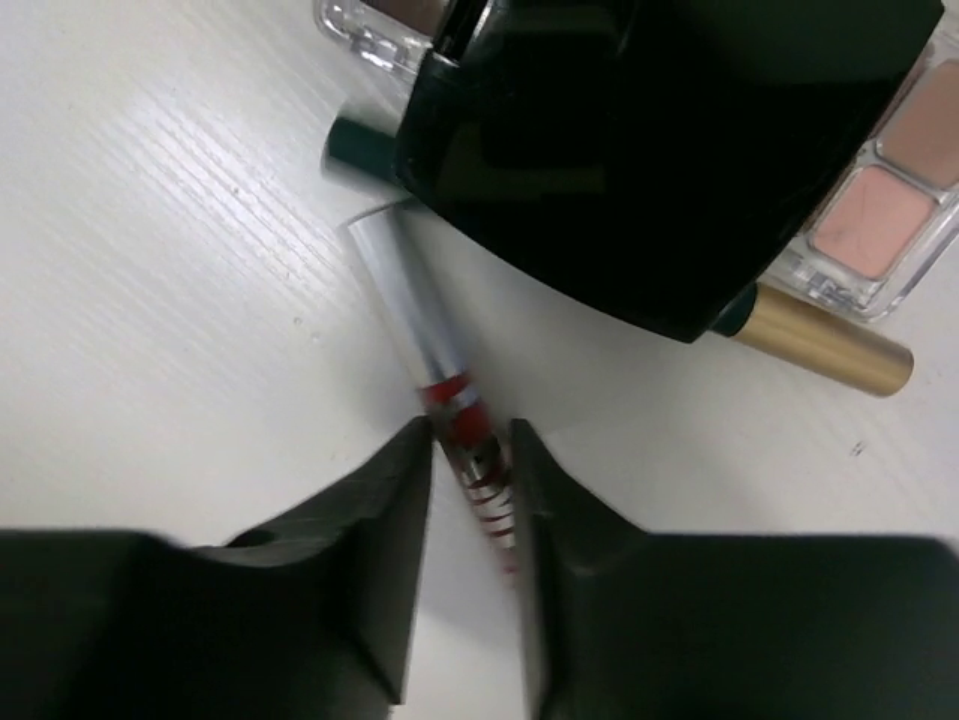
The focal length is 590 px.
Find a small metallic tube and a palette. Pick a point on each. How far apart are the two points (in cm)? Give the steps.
Small metallic tube: at (421, 329), depth ~ 13.2 cm
Palette: at (887, 221), depth ~ 12.4 cm
Difference in the image plane ~ 10.3 cm
Depth difference = 13.2 - 12.4 = 0.8 cm
Straight-line distance = sqrt(difference in the image plane**2 + depth difference**2) = sqrt(10.3**2 + 0.8**2) = 10.3 cm
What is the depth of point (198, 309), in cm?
14.1
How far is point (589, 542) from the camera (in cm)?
7.4
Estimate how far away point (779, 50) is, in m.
0.09
